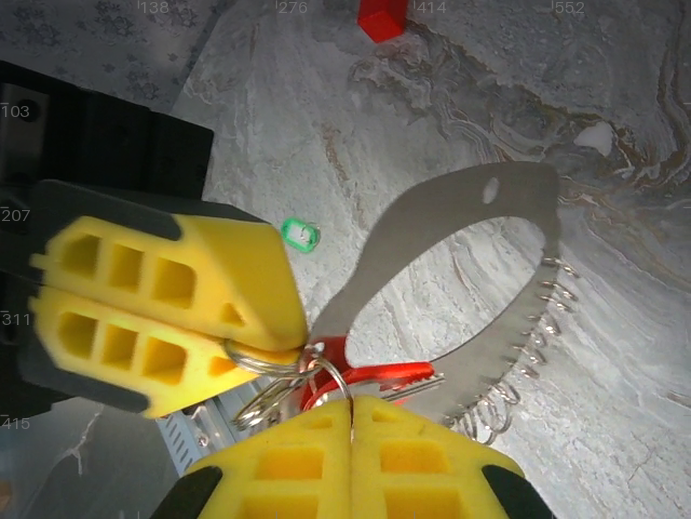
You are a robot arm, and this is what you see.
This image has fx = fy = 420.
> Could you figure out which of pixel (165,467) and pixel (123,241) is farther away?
pixel (165,467)
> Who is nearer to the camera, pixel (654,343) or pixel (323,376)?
pixel (323,376)
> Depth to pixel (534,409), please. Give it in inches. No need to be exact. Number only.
9
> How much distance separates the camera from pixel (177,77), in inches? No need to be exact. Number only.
24
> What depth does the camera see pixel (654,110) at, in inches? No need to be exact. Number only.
9
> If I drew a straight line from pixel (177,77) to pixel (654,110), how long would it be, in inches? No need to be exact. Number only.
24
